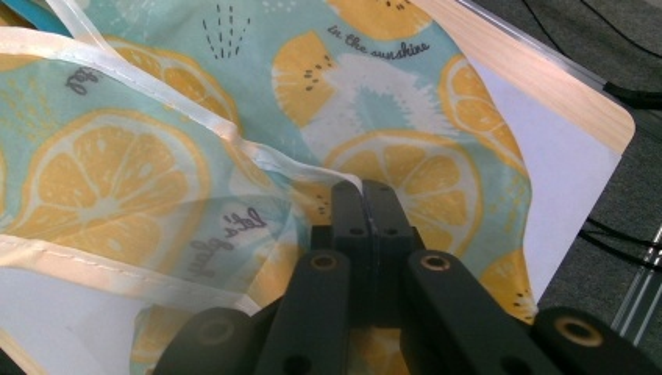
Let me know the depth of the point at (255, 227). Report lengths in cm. That's 15 cm.
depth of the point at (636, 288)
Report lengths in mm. Roughly 959 mm from the viewpoint.
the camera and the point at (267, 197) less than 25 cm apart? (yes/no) Yes
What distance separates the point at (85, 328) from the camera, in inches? 12 in.
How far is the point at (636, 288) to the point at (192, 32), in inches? I get 51 in.
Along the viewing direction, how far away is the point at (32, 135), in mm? It's roughly 131 mm from the lens.
